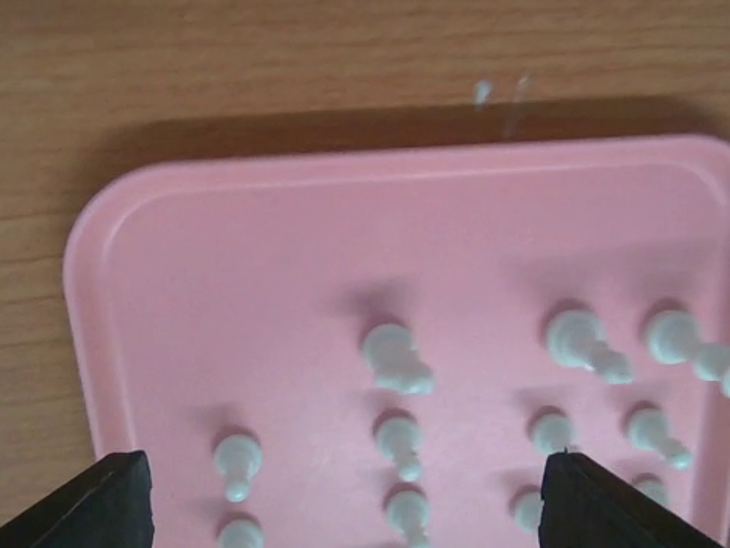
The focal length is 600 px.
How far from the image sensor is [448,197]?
0.188 m

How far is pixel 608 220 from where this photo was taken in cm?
19.8

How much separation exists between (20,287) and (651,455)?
0.227 metres

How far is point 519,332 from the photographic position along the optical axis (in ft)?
0.674

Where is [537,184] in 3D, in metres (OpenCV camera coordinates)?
(0.054, -0.028, 0.191)

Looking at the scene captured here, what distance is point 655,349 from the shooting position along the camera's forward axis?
20.8 cm

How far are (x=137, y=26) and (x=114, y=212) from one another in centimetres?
5.3

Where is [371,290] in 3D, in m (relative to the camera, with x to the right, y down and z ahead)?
(0.002, 0.005, 0.194)

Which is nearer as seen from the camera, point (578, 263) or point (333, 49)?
point (333, 49)

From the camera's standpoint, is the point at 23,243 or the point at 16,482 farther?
the point at 16,482

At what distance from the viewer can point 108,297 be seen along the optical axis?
0.596 ft

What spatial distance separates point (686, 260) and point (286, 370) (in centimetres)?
14.0

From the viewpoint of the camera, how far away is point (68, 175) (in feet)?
0.570

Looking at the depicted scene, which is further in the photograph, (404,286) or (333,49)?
(404,286)

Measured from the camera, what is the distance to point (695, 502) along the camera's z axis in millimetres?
233

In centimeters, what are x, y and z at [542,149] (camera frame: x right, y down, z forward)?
(5.2, -3.7, 17.8)

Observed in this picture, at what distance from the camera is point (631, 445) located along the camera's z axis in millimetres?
225

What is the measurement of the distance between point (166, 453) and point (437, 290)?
0.348 feet

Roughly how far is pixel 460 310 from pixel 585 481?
12.1cm

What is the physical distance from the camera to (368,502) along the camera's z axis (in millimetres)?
216

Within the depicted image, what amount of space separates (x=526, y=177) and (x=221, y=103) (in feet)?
0.316
